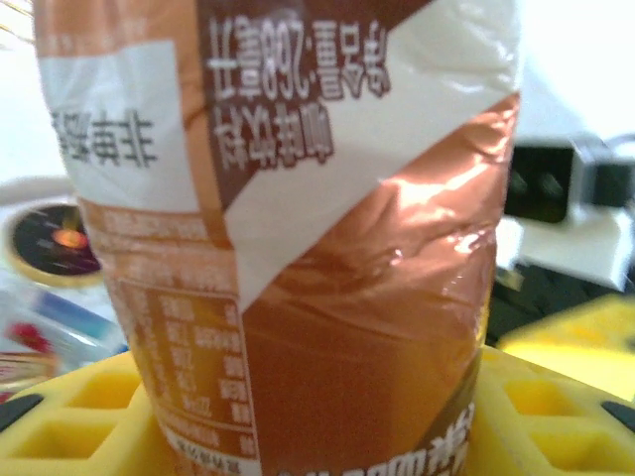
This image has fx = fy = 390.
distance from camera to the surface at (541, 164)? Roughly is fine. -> ~7 in
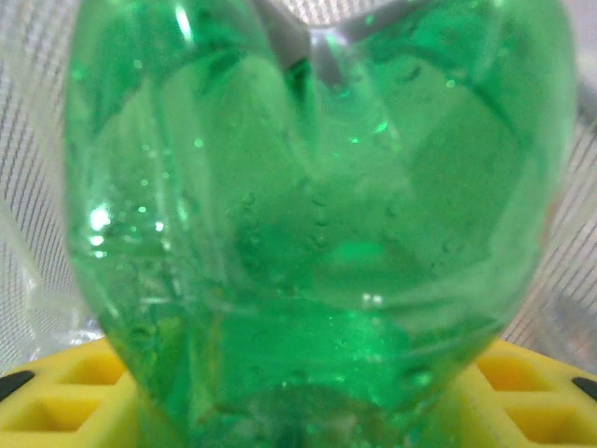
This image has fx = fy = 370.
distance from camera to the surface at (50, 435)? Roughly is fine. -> ~2 in
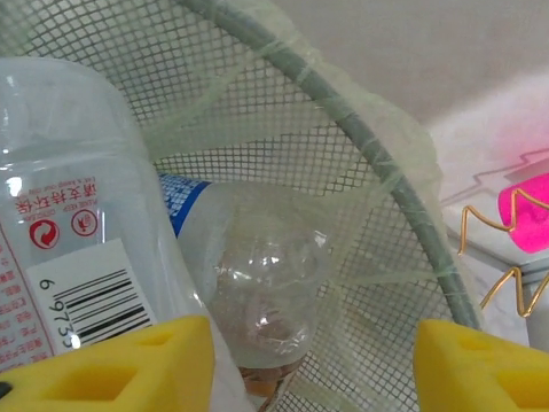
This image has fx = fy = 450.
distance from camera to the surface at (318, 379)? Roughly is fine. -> ~8 in
